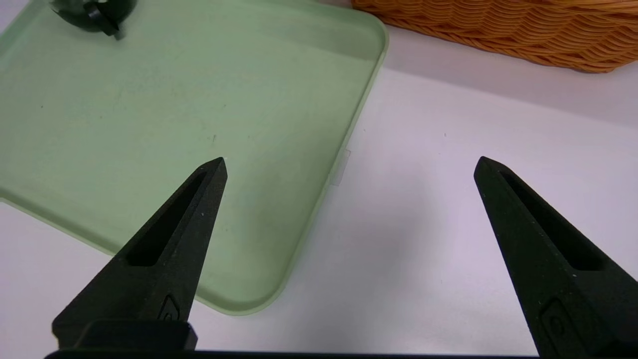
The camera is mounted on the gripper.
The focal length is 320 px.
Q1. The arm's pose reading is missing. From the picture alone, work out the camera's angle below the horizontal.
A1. 68 deg

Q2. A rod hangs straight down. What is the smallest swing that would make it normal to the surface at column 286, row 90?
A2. 0 deg

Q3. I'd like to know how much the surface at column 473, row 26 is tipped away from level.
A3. 70 deg

